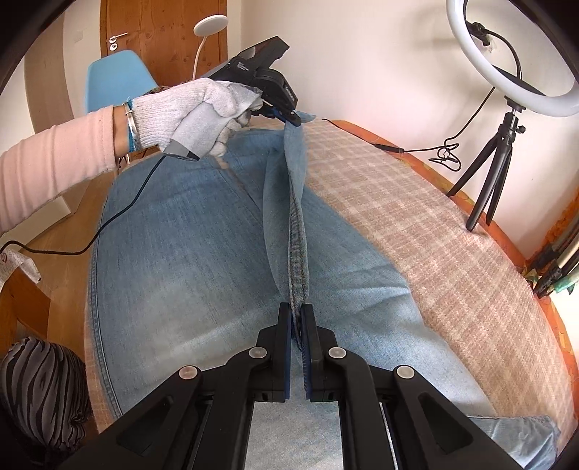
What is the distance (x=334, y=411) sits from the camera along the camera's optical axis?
12.4cm

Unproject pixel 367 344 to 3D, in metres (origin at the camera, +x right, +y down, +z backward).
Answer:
(0.059, 0.074, -0.156)

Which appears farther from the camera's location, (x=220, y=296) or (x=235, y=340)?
(x=220, y=296)

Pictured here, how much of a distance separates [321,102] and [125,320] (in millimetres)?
817

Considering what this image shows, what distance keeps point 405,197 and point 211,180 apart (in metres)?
0.288

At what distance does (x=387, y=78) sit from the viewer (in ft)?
1.270

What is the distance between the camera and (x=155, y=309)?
169mm

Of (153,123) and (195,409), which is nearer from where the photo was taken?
(195,409)

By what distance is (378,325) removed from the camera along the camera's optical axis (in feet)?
0.542

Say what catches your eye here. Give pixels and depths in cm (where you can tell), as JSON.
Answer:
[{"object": "tripod", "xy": [494, 171]}, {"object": "pants", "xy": [202, 231], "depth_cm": 23.3}, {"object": "checked blanket", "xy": [434, 231], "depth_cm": 25.3}]

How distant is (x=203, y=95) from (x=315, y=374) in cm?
19.4

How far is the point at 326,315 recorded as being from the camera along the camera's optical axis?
0.176m

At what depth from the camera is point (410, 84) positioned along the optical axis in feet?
1.122

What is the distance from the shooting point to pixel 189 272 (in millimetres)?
197

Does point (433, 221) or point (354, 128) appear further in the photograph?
point (354, 128)

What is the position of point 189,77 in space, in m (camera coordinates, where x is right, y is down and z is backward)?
(-0.722, -1.222, -1.094)

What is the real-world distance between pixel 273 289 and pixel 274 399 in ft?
0.417

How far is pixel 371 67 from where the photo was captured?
0.407m
